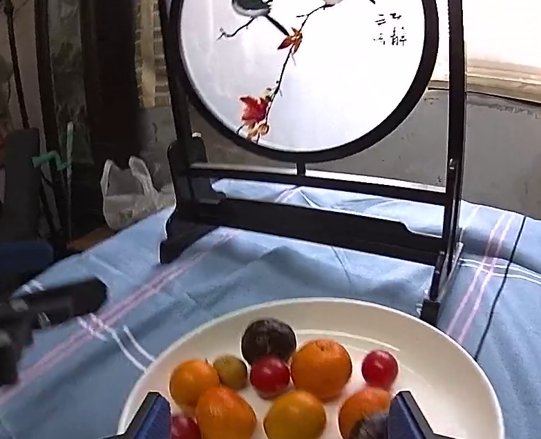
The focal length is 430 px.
> Please report how much more distance separates the camera from pixel (x=143, y=45) than from pixel (x=358, y=145). Use millimetres. A rough figure will do.
737mm.
> Which is closer: pixel (x=481, y=163), pixel (x=278, y=349)?
Pixel (x=278, y=349).
> Of pixel (x=283, y=125) and pixel (x=38, y=2), which sits deeper in the scene?
Pixel (x=38, y=2).
> please estimate depth for pixel (x=119, y=90)
Use millimetres. A rough figure will do.
1509mm.
